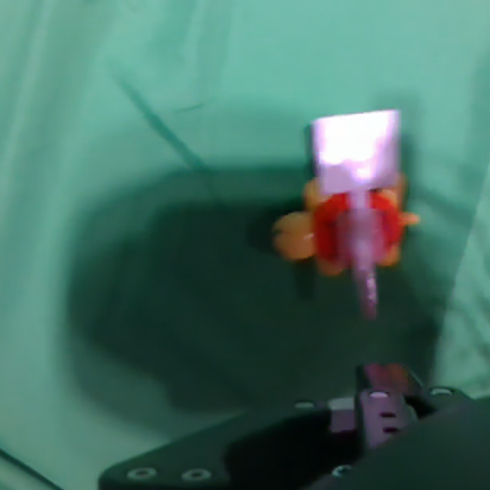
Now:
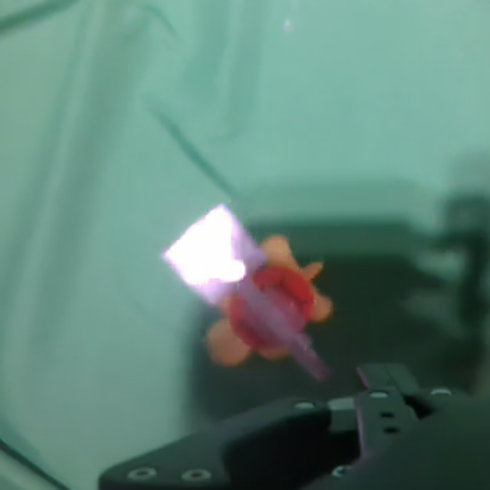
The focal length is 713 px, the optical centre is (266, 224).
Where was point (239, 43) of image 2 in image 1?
[208, 9]
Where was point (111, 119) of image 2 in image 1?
[71, 85]
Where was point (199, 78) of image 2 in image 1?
[166, 44]
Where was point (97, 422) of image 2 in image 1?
[54, 398]
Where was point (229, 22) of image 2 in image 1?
out of view
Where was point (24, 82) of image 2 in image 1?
out of view
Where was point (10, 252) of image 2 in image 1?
out of view
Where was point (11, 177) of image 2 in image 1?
out of view
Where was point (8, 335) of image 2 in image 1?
out of view
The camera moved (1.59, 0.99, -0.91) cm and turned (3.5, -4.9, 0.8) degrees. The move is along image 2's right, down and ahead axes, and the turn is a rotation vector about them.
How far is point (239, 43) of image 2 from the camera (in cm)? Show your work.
In image 1: (208, 9)
Lens distortion: small
Corrected for the turn = (208, 9) rotated by (-3.5, 4.9, -0.8) degrees = (267, 57)
Disparity in x = 267 - 239 = 28 px
Pixels from centre = 267 - 266 = 1 px
Depth = (focal length · move right - pixels from centre · move ahead) / disparity = (713 · 1.59 - 1 · (-0.91)) / 28 = (1133.67 - (-0.91)) / 28 = 1134.58 / 28 = 40.5 cm
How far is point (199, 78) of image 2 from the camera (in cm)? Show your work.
In image 1: (166, 44)
Lens distortion: small
Corrected for the turn = (166, 44) rotated by (-3.5, 4.9, -0.8) degrees = (226, 92)
Disparity in x = 226 - 199 = 27 px
Pixels from centre = 226 - 266 = -40 px
Depth = (focal length · move right - pixels from centre · move ahead) / disparity = (713 · 1.59 - (-40) · (-0.91)) / 27 = (1133.67 - 36.4) / 27 = 1097.27 / 27 = 40.6 cm
